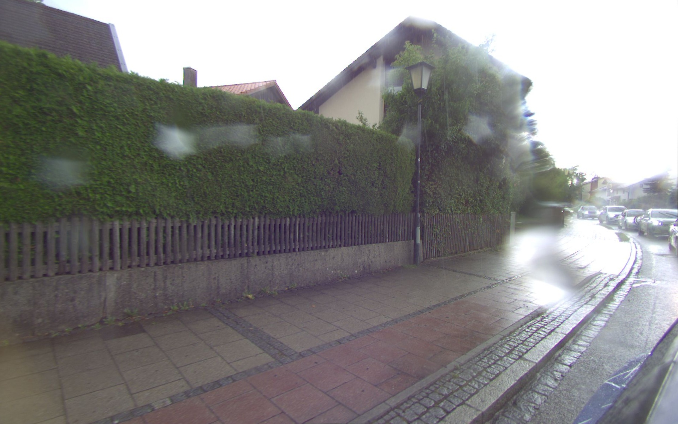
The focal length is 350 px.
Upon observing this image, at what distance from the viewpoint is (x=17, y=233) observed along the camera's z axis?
10.6 ft

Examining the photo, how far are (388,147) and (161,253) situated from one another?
432 centimetres

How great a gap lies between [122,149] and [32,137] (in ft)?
2.37

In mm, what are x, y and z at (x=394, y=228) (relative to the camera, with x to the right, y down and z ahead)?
(1245, 402, 7200)

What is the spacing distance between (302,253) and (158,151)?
2.45 meters

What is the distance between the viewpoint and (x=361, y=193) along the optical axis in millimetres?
6242

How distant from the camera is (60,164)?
3.38m

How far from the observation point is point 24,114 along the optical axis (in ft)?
10.6

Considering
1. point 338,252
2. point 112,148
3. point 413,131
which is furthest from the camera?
point 413,131

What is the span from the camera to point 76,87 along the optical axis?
352cm

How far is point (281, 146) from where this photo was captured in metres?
5.09

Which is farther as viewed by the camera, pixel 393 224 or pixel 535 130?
pixel 535 130

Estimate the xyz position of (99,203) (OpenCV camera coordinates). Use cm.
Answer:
(-243, -4, 363)

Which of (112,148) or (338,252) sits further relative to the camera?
(338,252)

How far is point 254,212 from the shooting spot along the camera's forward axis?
489 cm

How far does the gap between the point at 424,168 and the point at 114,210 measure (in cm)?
623

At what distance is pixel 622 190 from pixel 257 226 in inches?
3269

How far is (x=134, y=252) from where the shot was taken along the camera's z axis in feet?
12.7

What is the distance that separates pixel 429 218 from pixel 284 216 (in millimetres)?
3896

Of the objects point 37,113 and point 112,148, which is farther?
point 112,148

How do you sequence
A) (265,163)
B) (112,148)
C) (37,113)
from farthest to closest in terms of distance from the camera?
(265,163) → (112,148) → (37,113)

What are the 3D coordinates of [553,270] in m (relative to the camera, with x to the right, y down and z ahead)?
(4.67, 1.29, 7.50)

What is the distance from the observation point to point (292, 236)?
5366mm
